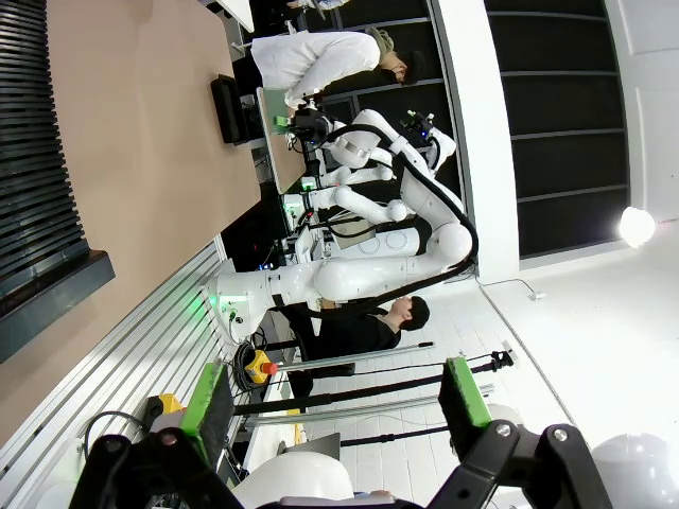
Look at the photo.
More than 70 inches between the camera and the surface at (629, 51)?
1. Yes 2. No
1.
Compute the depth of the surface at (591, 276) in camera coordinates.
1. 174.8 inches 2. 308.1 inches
1.
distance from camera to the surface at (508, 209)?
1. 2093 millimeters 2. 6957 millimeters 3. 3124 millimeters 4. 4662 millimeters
4.
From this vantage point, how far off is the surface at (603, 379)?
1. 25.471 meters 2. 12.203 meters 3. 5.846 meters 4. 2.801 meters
4.
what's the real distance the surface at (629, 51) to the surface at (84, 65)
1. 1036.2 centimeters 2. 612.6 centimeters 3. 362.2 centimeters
2.
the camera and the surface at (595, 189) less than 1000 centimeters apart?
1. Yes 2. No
1.
